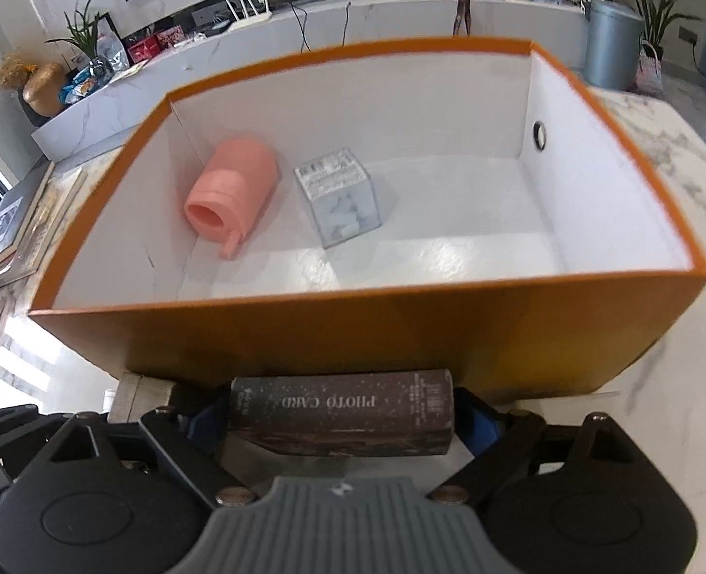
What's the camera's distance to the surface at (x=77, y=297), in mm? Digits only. 162
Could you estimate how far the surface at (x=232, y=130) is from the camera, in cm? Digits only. 27
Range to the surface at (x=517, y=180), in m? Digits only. 0.26
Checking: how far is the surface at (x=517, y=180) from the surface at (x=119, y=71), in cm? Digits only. 209
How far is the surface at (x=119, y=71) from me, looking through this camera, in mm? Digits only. 1409
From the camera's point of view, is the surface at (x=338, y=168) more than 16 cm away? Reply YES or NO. YES
